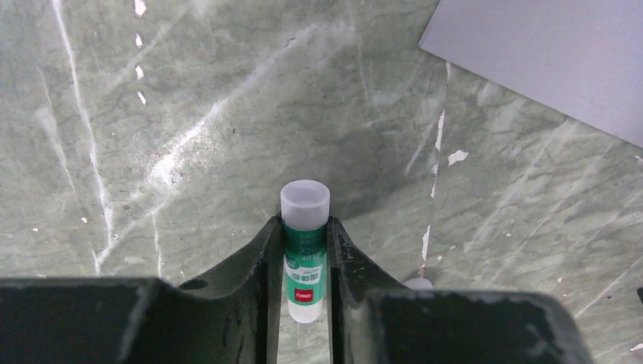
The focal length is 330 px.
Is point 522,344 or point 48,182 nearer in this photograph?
point 522,344

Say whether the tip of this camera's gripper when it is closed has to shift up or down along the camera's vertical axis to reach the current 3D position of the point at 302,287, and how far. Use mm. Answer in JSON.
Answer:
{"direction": "down", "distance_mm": 21}

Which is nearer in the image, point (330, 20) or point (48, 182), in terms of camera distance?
point (330, 20)

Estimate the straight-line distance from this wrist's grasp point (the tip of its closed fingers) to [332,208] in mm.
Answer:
13

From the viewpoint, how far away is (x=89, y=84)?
0.369 ft

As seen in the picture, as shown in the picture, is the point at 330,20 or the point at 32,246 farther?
the point at 32,246

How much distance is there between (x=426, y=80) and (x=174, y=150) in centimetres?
10.0

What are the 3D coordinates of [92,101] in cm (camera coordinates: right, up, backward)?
(-8.2, 2.9, -11.6)

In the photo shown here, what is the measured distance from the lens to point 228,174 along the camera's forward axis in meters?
0.136

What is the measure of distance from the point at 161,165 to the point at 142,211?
2.7 centimetres

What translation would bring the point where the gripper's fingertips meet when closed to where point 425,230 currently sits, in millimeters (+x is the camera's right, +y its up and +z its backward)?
(58, -5, -12)

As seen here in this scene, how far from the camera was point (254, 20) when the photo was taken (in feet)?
0.345

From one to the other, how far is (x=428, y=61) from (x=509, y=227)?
0.099 metres

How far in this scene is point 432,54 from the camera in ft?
0.377

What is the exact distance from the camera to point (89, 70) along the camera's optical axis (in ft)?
0.361

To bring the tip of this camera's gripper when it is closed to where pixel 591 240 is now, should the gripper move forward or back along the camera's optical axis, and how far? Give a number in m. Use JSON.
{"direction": "forward", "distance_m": 0.025}

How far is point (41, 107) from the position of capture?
11.5 cm

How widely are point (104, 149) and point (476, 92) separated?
0.476 feet

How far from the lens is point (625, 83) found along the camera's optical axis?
12.5 cm

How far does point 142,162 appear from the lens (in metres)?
0.130

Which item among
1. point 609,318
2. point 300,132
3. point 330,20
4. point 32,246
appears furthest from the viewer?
point 609,318

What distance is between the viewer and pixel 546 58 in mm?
118

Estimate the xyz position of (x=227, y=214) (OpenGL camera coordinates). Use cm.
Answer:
(-4.2, -1.4, -14.7)

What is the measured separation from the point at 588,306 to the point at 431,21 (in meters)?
0.215

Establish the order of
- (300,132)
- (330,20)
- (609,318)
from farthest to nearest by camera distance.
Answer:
(609,318) → (300,132) → (330,20)

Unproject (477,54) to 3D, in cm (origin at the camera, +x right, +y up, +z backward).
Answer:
(5.5, 4.6, -11.5)
